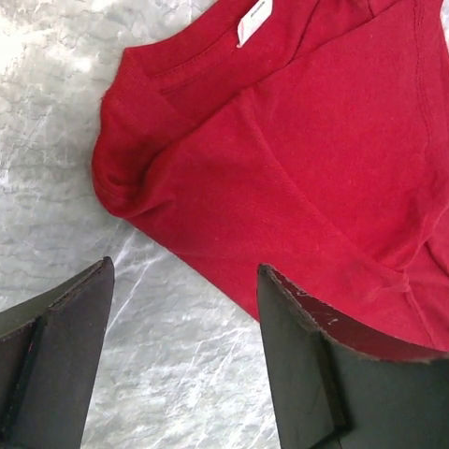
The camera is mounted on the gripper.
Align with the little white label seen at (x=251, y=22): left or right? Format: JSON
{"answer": "right"}

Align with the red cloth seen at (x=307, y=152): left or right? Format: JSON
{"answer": "right"}

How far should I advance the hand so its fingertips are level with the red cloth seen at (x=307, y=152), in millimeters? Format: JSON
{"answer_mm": 121}

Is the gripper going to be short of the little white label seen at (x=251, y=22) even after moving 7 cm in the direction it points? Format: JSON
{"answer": true}

